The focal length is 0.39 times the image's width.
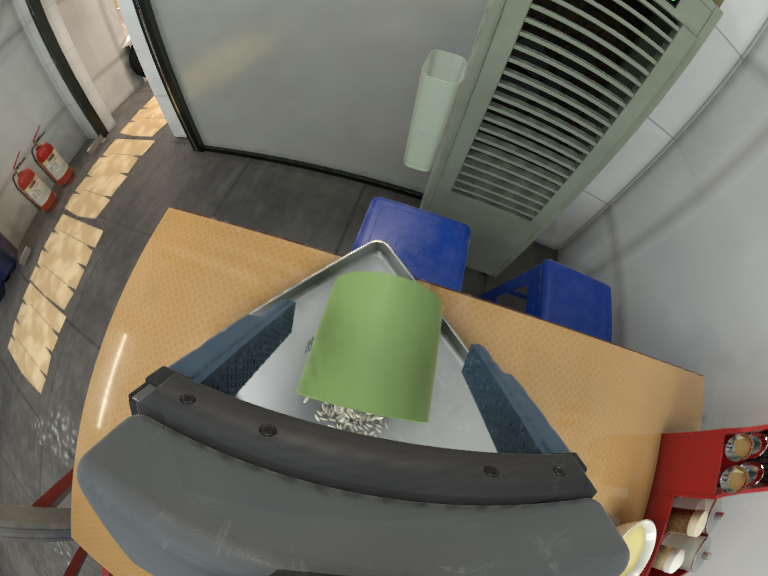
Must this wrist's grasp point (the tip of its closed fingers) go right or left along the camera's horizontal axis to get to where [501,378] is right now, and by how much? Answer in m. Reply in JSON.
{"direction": "right", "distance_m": 0.067}

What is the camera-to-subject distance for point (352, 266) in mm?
330

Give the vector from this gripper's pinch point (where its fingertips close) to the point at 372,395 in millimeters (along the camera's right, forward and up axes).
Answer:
(-5, -23, -33)

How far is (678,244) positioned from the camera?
0.525m

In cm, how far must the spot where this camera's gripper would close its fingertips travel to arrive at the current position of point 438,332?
5.5

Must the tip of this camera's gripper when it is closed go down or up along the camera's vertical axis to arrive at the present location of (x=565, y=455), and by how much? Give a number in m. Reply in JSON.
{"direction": "down", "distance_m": 0.018}

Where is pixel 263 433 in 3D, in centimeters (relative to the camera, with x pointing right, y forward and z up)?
(-2.9, 6.1, -3.5)

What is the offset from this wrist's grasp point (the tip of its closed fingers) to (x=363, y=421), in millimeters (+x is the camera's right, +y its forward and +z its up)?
(-18, 67, -96)

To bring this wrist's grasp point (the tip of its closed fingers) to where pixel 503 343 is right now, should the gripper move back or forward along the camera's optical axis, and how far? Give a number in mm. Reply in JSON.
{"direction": "forward", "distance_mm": 114}

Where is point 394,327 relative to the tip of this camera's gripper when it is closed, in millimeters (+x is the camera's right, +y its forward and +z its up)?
(9, -1, 8)

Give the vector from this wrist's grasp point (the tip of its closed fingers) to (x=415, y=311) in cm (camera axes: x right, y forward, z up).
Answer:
(2.5, 1.0, 1.9)

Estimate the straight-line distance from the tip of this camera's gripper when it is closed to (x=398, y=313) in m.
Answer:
0.022

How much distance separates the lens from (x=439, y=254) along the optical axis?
0.663 metres

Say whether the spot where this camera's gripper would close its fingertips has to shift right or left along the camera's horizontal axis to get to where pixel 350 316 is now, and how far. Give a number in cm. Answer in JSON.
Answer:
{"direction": "left", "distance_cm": 2.2}

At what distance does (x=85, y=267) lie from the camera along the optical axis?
979 millimetres

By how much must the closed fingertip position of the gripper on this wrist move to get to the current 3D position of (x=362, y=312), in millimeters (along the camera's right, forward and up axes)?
(-13, 4, 19)

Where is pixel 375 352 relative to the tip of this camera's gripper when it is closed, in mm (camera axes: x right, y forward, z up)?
(-4, -10, -7)

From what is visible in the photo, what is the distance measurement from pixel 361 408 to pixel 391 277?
9.7 cm

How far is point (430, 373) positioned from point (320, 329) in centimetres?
9.1

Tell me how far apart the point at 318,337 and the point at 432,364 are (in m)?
0.089
